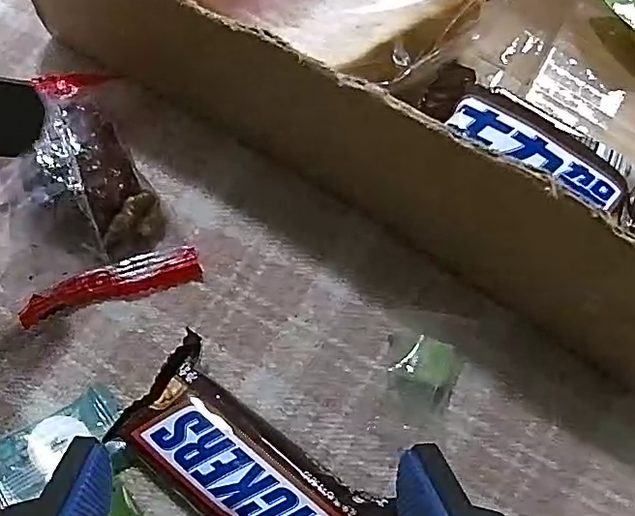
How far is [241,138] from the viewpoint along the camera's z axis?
188 millimetres

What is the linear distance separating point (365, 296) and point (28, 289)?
0.101 m

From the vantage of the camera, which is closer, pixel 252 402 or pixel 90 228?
pixel 252 402

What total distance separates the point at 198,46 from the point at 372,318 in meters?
0.087

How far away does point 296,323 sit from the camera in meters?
0.165

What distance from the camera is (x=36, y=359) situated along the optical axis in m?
0.158

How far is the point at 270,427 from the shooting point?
0.453 feet

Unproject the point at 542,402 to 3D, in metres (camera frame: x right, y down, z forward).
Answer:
(0.064, 0.039, 0.156)

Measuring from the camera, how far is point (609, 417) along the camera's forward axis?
0.505ft

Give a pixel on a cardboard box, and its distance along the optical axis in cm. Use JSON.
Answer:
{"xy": [438, 142], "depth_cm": 12.0}

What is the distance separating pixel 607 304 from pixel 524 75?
0.332 ft

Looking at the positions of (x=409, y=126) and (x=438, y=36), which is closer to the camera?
(x=409, y=126)

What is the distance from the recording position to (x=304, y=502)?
0.126 meters

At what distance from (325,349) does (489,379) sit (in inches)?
1.83

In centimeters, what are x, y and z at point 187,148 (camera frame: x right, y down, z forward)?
(-4.2, -3.6, 18.9)

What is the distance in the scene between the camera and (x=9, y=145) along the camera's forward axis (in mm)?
126

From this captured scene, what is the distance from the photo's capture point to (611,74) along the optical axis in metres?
0.196

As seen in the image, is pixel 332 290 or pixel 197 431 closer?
pixel 197 431
